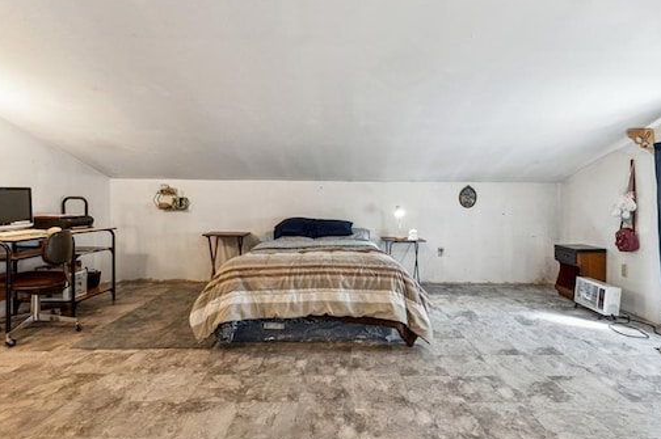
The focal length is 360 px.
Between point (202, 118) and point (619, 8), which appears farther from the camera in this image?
point (202, 118)

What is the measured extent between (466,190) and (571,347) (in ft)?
8.55

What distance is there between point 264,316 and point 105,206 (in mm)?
3510

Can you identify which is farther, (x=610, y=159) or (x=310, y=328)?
(x=610, y=159)

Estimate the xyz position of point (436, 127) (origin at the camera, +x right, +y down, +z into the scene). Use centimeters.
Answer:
(107, -92, 352)

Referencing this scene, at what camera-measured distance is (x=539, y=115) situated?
3231 millimetres

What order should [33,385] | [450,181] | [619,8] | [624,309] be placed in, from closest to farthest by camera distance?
1. [619,8]
2. [33,385]
3. [624,309]
4. [450,181]

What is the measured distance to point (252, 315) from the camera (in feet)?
9.25

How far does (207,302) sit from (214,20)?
200 cm

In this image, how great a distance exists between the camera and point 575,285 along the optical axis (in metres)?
4.16

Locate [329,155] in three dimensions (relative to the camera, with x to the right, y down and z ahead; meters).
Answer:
(0.00, -0.76, 4.21)

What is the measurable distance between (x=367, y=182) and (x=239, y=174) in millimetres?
1762

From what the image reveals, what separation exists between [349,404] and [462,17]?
2.36 m

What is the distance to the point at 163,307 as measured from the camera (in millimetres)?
3941

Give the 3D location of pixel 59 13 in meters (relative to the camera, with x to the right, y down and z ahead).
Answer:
(-1.62, -1.24, 2.18)

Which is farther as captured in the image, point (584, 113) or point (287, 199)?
point (287, 199)

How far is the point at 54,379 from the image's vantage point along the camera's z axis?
94.1 inches

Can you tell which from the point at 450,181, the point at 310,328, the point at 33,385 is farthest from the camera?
the point at 450,181

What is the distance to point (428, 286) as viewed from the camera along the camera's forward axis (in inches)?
191

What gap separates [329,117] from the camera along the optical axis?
3374 millimetres

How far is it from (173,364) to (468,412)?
1.92m

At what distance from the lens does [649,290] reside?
342 cm

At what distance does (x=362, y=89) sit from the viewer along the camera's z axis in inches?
115
